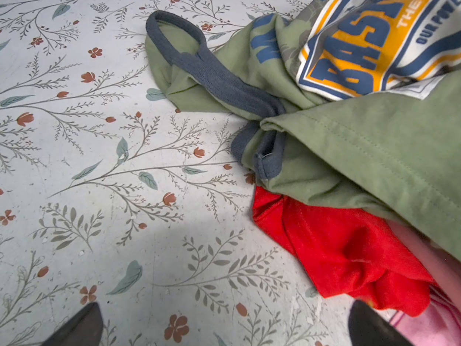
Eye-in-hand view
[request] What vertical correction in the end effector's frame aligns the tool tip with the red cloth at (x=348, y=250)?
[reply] Down: 4.4 cm
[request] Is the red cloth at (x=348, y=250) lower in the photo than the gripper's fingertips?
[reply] No
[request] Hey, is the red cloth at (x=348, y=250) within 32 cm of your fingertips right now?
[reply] Yes
